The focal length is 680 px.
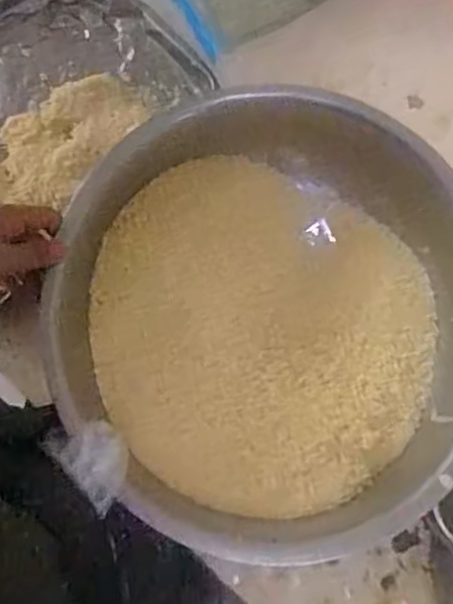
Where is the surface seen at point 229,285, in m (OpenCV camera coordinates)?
(0.003, -0.021, 0.688)

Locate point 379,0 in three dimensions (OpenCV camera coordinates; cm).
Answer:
(18.5, -36.1, 76.0)

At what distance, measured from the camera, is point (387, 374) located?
65.3 cm

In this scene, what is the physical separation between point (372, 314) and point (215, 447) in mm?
197

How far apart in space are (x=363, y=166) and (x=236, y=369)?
0.794 ft

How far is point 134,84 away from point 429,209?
0.357 meters

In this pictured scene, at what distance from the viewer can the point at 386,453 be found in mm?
633

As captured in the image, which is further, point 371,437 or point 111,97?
point 111,97

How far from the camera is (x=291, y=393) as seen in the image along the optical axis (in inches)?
25.73

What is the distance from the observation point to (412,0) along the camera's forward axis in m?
0.764

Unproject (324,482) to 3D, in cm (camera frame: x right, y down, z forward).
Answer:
(8.2, 14.3, 61.2)

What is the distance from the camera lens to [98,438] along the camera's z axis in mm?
553

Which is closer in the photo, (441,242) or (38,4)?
(441,242)

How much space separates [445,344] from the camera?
636 mm

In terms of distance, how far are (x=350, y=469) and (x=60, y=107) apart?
470 mm

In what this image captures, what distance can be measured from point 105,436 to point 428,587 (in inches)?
13.15

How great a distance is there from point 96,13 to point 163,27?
0.089 meters

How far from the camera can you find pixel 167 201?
2.191ft

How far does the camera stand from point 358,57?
0.768 meters

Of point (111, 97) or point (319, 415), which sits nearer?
point (319, 415)

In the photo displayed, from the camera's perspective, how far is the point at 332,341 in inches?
26.70
